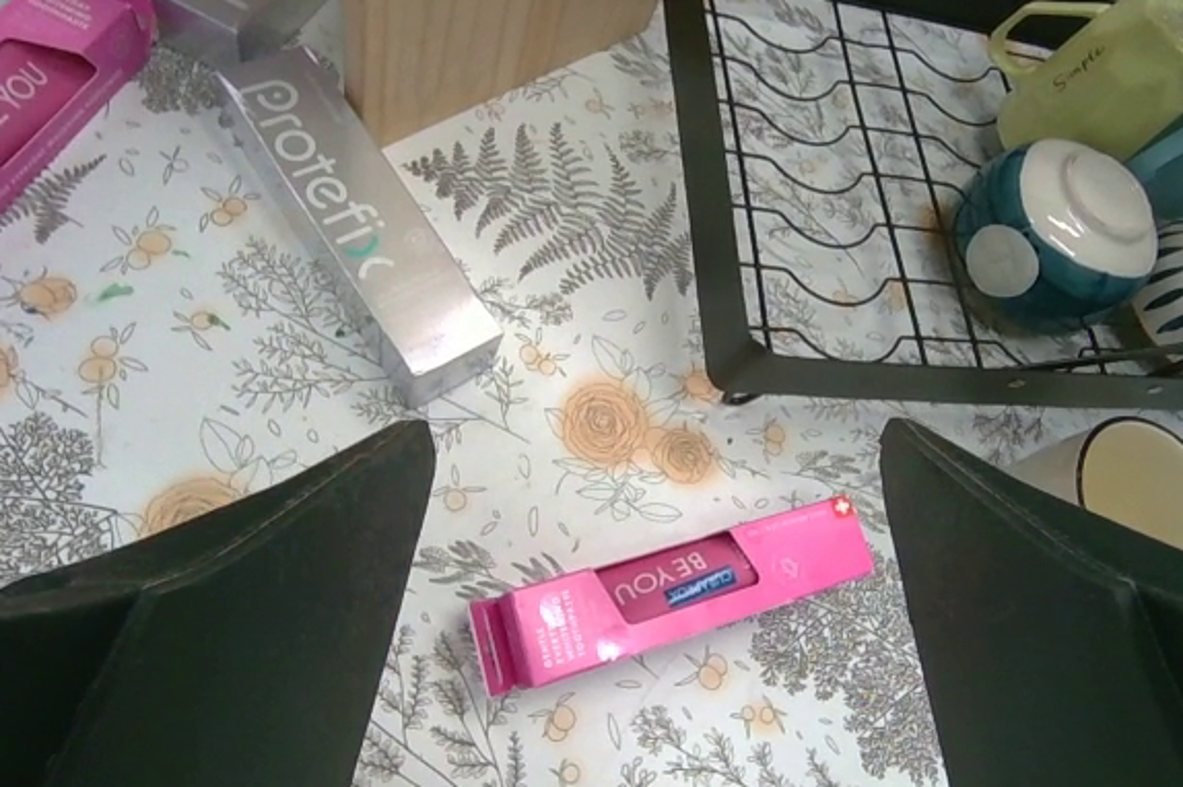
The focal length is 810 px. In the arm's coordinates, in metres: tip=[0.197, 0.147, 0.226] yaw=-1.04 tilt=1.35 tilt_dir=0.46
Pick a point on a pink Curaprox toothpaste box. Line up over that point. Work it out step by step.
Pink Curaprox toothpaste box: pixel (565, 625)
Going straight down, the gripper lands at: (506, 593)
Gap right in the image ≈ 0.023 m
Gap up in the image ≈ -0.011 m
Image right, in the arm's axes = (cos(yaw), sin(yaw)) = (cos(-1.04), sin(-1.04)) = (0.506, -0.862)
Image up, in the arm's axes = (-sin(yaw), cos(yaw)) = (0.862, 0.506)
Move = gap right × image right + gap up × image up = 0.023 × (0.506, -0.862) + (-0.011) × (0.862, 0.506) = (0.002, -0.025) m
Goal = tip + move = (0.197, 0.147) + (0.002, -0.025) = (0.199, 0.122) m
Length of the move = √(0.002² + (-0.025)²) = 0.025 m
Lined up to begin with (within 0.02 m)? 0.025 ≥ 0.02, so no
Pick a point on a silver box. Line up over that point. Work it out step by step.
Silver box: pixel (314, 155)
Going straight down, the gripper lands at: (506, 593)
Gap right in the image ≈ -0.101 m
Gap up in the image ≈ 0.176 m
Image right, in the arm's axes = (cos(yaw), sin(yaw)) = (cos(-1.04), sin(-1.04)) = (0.506, -0.862)
Image up, in the arm's axes = (-sin(yaw), cos(yaw)) = (0.862, 0.506)
Move = gap right × image right + gap up × image up = -0.101 × (0.506, -0.862) + 0.176 × (0.862, 0.506) = (0.101, 0.176) m
Goal = tip + move = (0.197, 0.147) + (0.101, 0.176) = (0.298, 0.323) m
Length of the move = √(0.101² + 0.176²) = 0.203 m
Lined up to begin with (within 0.02 m)? 0.203 ≥ 0.02, so no
